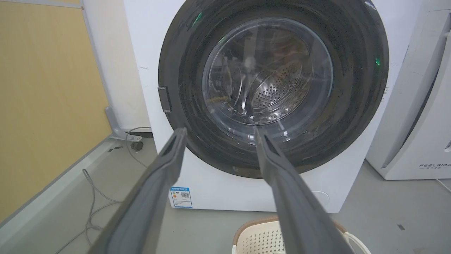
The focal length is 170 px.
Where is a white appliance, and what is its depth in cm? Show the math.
Location: (237, 57)
Opposite edges: (146, 106), (385, 106)
Apparent size = 385 - 146 = 239 px
True size: about 59.1 cm
Distance from the camera = focal length * true size / apparent size = 170 * 59.1 / 239 = 42.0 cm
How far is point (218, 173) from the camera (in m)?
0.534
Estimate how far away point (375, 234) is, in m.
0.540
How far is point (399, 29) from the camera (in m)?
0.322
